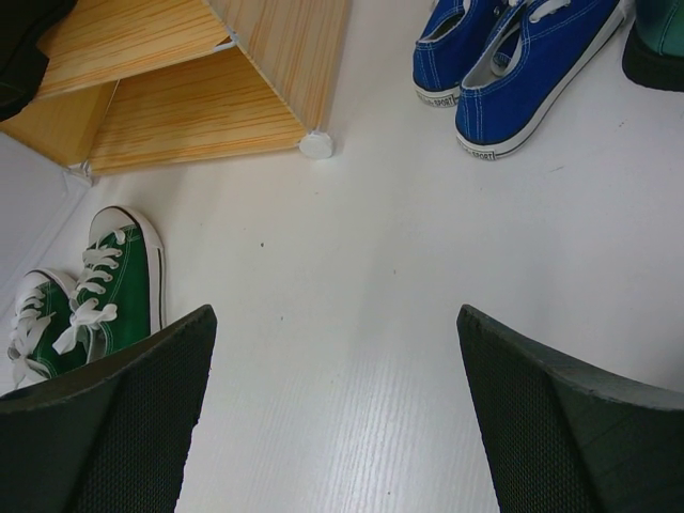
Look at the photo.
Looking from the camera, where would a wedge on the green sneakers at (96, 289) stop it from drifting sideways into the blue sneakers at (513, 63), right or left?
right
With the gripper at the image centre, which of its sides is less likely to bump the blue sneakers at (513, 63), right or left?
left
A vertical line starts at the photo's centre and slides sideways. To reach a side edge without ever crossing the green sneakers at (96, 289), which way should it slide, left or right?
right
